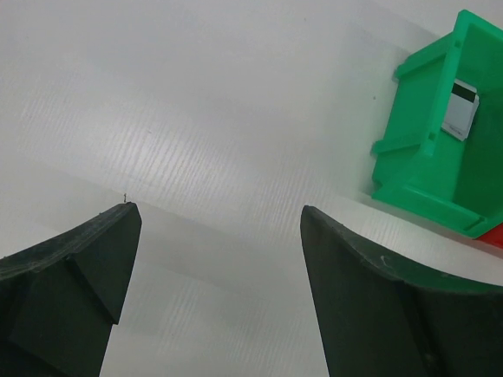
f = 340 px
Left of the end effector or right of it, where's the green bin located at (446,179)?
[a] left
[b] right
[b] right
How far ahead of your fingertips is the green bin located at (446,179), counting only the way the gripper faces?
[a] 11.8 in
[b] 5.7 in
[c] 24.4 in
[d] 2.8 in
[b] 5.7 in
